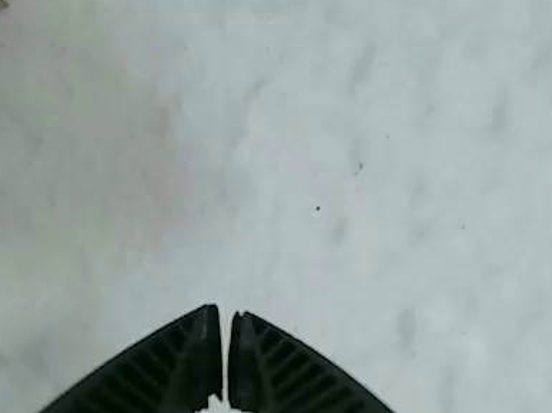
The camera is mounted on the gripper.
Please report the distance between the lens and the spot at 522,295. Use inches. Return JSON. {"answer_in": 6.9}
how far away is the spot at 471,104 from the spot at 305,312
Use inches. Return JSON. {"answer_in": 2.7}
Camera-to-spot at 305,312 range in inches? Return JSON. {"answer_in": 6.5}
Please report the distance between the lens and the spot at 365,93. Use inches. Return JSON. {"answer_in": 6.6}
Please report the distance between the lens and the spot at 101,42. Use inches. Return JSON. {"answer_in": 6.2}
